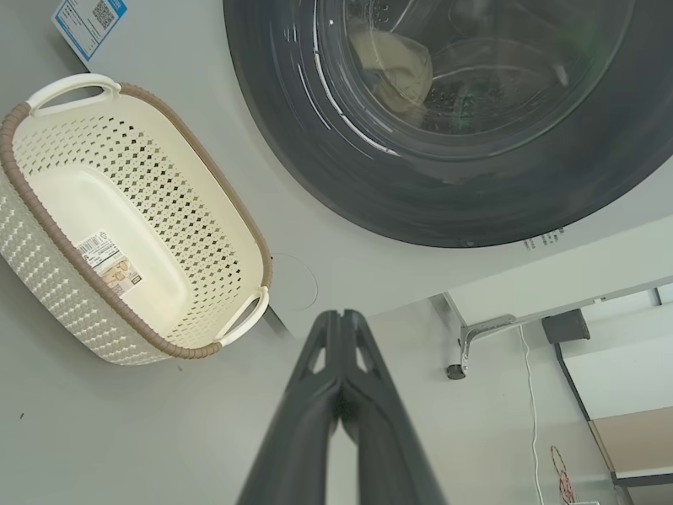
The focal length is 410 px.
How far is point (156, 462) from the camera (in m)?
0.502
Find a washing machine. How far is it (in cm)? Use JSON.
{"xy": [453, 118], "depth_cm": 51.6}
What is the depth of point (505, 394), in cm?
196.0
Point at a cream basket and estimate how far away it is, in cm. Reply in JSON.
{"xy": [123, 232], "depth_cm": 56.6}
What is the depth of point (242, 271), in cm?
57.8
